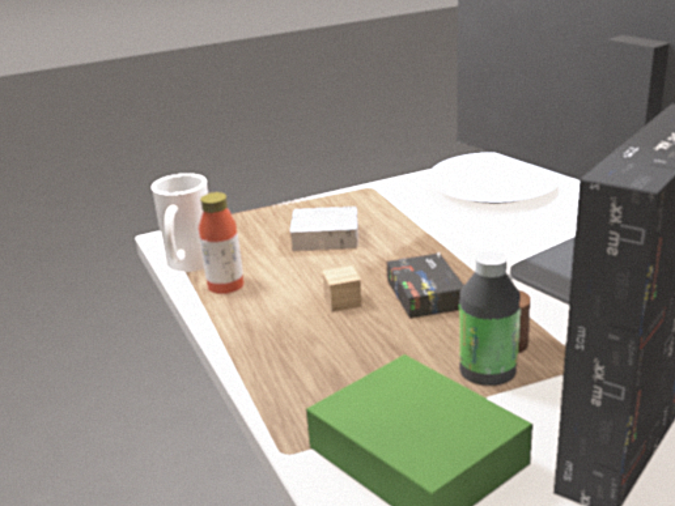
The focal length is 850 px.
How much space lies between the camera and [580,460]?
0.65 meters

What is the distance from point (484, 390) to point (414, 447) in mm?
163

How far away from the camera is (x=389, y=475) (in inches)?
26.07

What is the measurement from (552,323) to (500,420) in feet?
0.81

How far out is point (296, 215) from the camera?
1.15 metres

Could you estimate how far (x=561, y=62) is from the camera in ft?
3.13

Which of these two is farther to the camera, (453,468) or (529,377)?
(529,377)

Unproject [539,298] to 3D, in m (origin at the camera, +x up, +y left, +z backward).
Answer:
(-0.052, -0.231, -0.965)

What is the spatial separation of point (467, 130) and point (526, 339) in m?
0.35

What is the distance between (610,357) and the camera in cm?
59.6

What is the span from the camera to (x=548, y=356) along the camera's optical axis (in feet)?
2.82

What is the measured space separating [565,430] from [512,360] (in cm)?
17.1

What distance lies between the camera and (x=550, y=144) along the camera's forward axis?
1.00 meters

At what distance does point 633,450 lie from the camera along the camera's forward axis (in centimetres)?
64.7

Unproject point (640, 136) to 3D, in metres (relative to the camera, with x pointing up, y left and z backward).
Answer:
(0.085, -0.221, -0.625)
